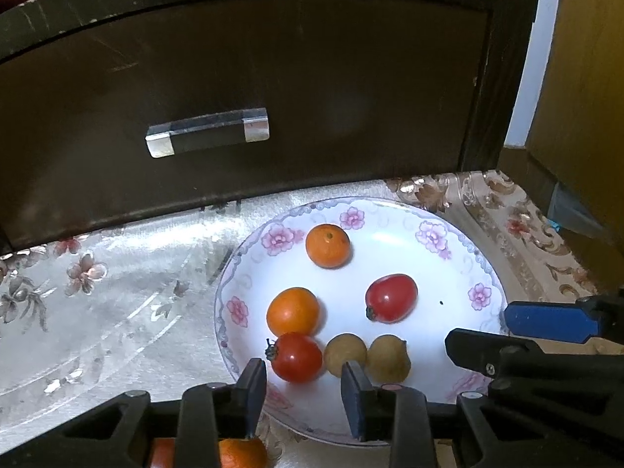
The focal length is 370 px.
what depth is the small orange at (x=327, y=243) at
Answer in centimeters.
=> Estimated at 25.0 cm.
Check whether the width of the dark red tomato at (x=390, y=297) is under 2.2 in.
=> Yes
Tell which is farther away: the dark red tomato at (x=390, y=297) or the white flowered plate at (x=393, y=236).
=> The white flowered plate is the more distant one.
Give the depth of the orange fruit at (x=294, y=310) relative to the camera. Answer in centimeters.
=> 21.6 cm, roughly.
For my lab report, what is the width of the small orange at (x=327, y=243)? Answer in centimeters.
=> Roughly 3.1 cm.
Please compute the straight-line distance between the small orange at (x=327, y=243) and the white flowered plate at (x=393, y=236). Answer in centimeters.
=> Somewhere around 5.5 cm.
